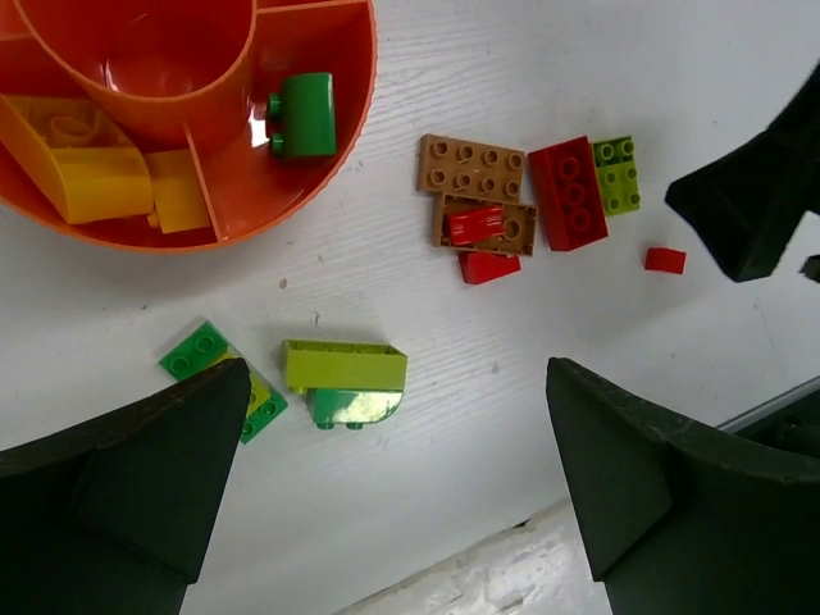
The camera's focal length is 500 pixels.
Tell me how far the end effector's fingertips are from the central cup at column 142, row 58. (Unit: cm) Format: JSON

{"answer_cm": 18.9}

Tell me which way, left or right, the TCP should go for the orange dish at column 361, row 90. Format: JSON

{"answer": "left"}

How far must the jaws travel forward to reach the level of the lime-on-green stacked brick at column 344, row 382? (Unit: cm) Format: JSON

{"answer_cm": 5.6}

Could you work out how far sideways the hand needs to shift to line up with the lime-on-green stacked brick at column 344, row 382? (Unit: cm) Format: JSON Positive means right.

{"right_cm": -3.0}

